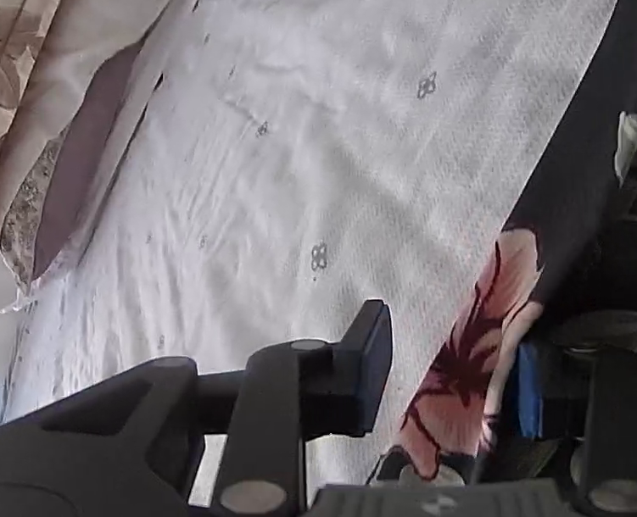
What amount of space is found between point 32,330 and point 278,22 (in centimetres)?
105.1

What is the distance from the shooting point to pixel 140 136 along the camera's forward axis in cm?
75.6

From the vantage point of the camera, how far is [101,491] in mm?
63

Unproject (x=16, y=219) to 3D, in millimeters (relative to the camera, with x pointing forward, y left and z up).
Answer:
(824, 431, 40)

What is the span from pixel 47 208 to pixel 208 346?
58.6 cm

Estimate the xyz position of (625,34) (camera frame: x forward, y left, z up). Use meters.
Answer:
(0.134, -0.074, 0.054)

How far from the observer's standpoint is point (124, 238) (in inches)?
25.72

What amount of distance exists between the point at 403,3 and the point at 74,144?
658mm

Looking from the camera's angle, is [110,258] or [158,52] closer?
[110,258]

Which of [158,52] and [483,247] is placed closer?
[483,247]

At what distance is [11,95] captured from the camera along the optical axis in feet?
2.505

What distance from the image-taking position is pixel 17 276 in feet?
2.718

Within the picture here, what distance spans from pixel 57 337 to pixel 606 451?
0.952 metres

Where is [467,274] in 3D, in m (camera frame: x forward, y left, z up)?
(0.186, -0.044, -0.005)

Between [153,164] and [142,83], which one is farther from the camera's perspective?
[142,83]

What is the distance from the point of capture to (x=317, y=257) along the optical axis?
0.876ft

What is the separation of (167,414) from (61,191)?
829mm

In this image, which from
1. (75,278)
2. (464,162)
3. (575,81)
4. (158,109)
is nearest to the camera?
(575,81)

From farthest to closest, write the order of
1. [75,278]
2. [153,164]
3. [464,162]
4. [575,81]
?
1. [75,278]
2. [153,164]
3. [464,162]
4. [575,81]

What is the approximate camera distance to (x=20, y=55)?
74.7 cm

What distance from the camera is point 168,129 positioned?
626mm

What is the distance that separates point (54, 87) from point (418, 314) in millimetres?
735

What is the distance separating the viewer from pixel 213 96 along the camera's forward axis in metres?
0.514
